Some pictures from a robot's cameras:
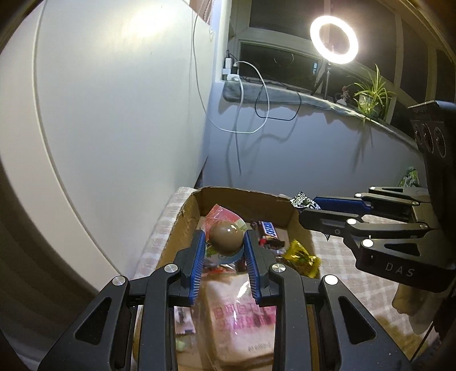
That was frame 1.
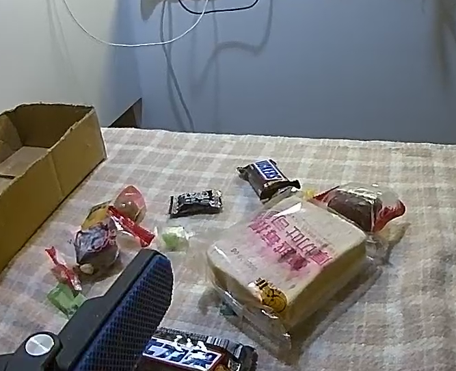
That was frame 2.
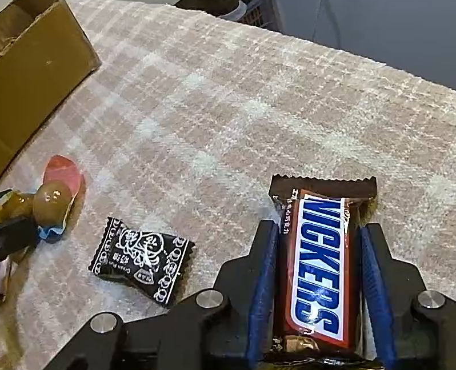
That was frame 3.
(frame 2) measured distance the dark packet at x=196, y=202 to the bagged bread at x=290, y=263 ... 5.5 inches
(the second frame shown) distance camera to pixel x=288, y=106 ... 35.5 inches
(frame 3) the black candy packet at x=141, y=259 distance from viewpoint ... 5.6 inches
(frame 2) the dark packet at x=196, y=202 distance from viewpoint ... 15.5 inches
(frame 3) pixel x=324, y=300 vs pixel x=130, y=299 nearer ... Pixel x=324, y=300
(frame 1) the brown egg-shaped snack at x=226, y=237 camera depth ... 4.4 inches
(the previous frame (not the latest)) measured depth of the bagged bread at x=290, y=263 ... 11.0 inches
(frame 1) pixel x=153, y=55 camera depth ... 6.6 inches
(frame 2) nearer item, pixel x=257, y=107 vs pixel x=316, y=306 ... Pixel x=316, y=306
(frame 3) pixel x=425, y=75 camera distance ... 23.3 inches
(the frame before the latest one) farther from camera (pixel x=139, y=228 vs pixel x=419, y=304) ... Pixel x=139, y=228
